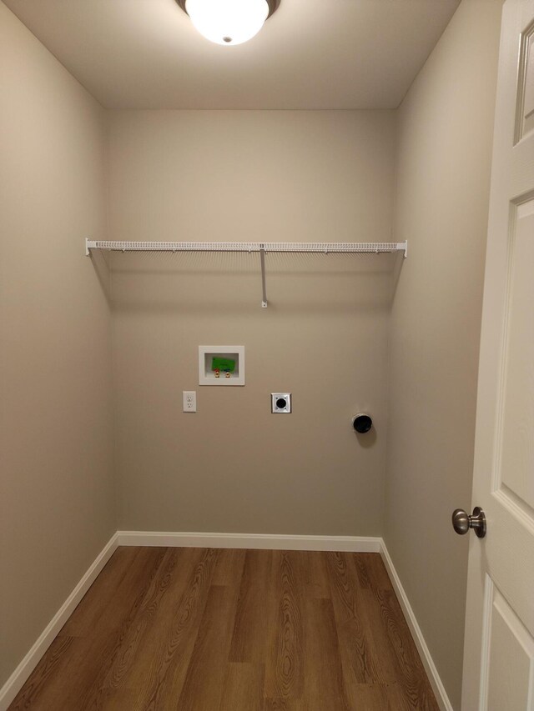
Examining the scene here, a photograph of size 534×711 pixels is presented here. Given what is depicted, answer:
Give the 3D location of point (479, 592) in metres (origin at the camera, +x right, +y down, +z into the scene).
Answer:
(0.50, 0.56, 1.02)

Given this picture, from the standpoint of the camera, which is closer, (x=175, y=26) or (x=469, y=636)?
(x=469, y=636)

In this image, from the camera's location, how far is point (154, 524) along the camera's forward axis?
2709 millimetres

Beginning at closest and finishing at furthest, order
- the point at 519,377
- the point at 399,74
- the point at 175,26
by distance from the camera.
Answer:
the point at 519,377
the point at 175,26
the point at 399,74

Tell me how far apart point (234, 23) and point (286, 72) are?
1.87ft

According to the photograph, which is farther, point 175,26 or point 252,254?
point 252,254

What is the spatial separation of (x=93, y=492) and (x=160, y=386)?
68 cm

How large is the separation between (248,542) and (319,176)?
221cm

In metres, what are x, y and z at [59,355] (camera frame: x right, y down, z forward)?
(-0.94, 0.00, 1.97)

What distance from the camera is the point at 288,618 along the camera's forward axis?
2.09 metres

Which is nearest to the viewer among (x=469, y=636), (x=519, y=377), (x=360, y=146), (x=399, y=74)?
(x=519, y=377)

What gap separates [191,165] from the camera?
245cm

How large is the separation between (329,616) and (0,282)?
2.05 meters

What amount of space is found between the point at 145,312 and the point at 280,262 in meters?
0.84

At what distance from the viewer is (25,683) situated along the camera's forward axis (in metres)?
1.71

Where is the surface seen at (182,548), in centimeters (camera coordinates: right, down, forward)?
(-52, 120, 269)

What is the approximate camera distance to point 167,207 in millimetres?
2482

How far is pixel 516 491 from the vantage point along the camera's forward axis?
0.87 meters

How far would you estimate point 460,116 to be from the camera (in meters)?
1.51

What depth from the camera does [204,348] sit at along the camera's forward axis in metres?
2.55

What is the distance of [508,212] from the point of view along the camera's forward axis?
90cm

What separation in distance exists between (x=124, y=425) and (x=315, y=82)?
6.99ft
